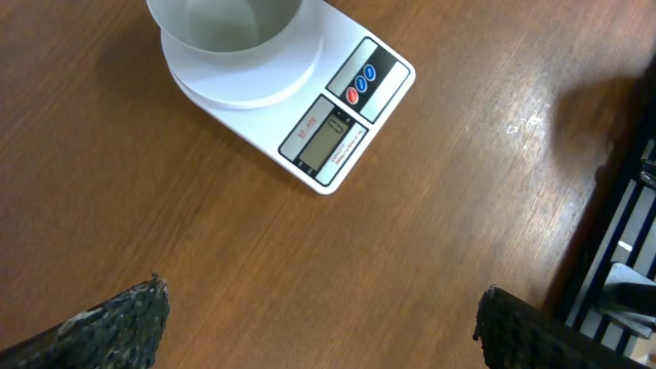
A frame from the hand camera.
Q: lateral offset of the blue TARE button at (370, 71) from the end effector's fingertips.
About 4.0 centimetres right, I think.

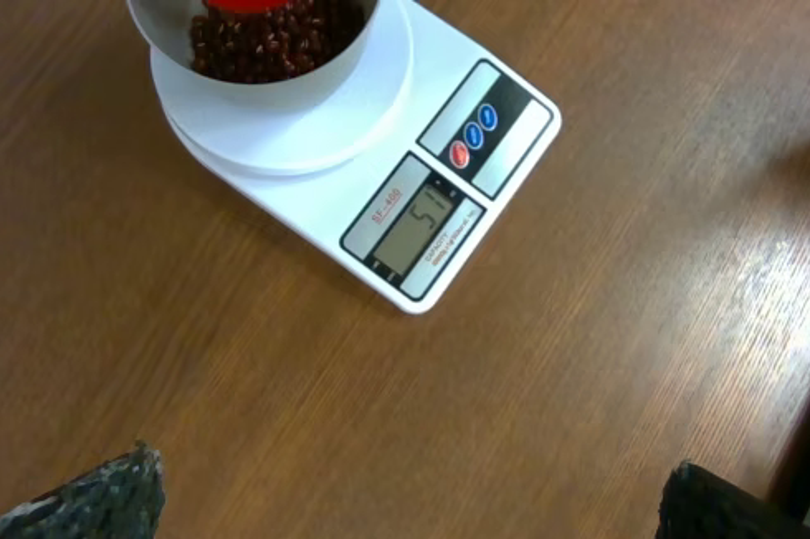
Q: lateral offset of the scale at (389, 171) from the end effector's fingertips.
About 1.7 centimetres left, I think.

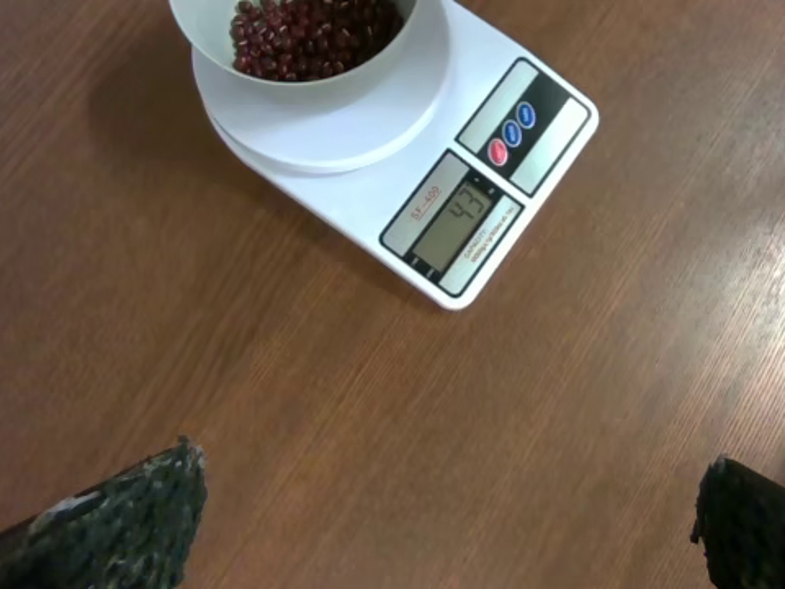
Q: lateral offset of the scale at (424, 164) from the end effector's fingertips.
About 2.0 centimetres left, I think.

